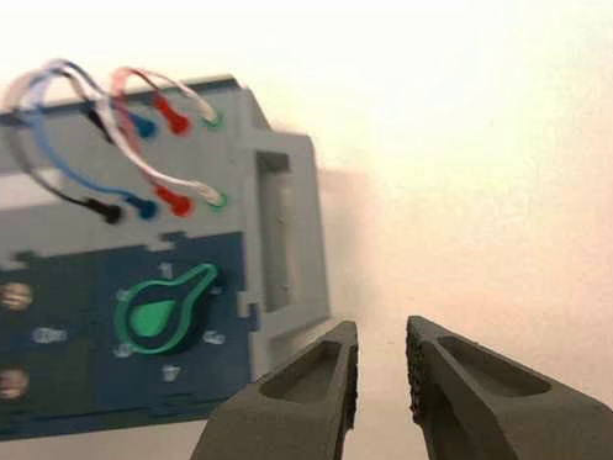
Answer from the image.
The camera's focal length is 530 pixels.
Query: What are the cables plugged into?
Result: The coloured cables are plugged into the grey upper part of the panel.
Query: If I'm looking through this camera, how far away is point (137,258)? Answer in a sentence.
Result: Point (137,258) sits 0.335 m from the camera.
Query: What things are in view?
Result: A panel device, coloured cables, a dial, gripper fingers
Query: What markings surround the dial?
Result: Small, pale, blurry markings that look like numbers are spaced around it.
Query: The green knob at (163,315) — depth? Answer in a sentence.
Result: The green knob at (163,315) is at a depth of 0.302 m.
